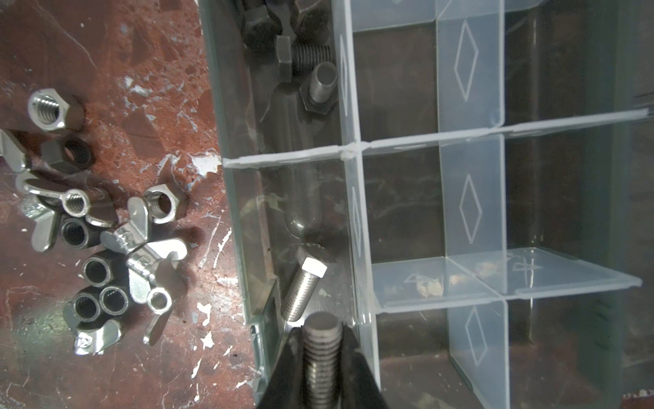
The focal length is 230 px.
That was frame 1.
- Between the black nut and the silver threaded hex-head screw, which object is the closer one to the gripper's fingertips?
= silver threaded hex-head screw
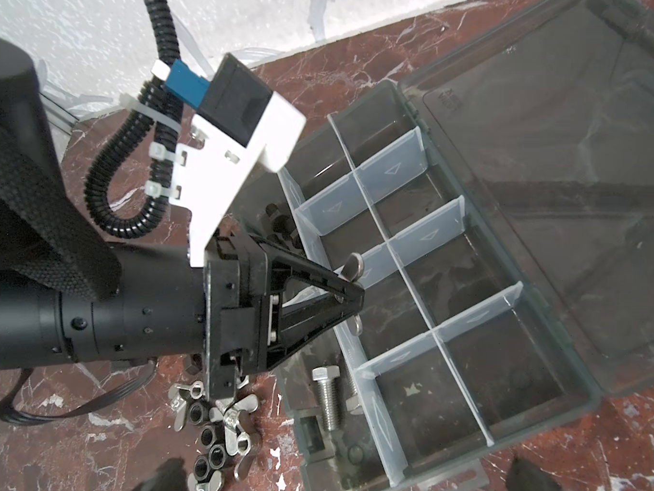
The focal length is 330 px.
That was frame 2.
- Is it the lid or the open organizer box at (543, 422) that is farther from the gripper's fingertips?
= lid
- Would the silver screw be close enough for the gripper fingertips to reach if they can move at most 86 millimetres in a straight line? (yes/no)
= no
